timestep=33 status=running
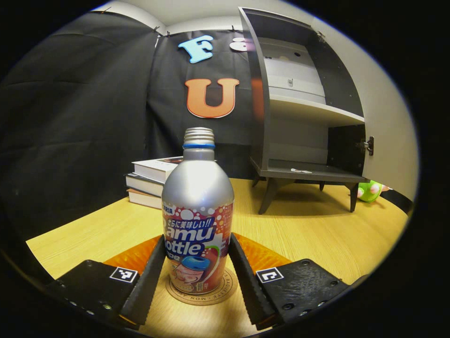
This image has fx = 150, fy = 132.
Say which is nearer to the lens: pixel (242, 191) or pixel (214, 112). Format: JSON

{"answer": "pixel (242, 191)"}

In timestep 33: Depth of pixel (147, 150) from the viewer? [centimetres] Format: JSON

{"answer_cm": 77.3}

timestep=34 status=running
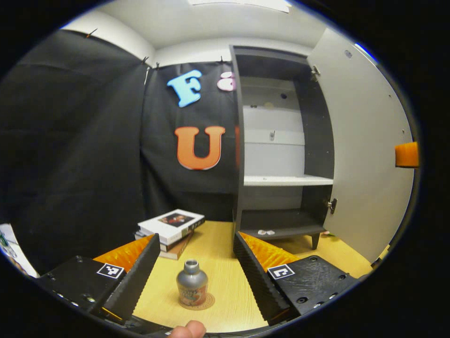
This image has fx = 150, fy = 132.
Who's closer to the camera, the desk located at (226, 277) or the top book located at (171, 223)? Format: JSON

{"answer": "desk"}

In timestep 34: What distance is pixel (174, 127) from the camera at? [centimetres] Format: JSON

{"answer_cm": 87.8}

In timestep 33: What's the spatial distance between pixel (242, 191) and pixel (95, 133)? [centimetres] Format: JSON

{"answer_cm": 74.2}

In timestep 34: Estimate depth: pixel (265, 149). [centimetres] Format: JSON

{"answer_cm": 68.1}

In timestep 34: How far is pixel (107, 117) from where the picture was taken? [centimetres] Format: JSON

{"answer_cm": 62.9}

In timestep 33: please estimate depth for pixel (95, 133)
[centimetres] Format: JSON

{"answer_cm": 50.2}

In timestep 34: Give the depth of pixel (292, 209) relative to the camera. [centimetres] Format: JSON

{"answer_cm": 66.0}

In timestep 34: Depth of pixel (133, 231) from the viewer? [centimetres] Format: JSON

{"answer_cm": 74.9}

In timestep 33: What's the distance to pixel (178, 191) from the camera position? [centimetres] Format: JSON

{"answer_cm": 9.3}

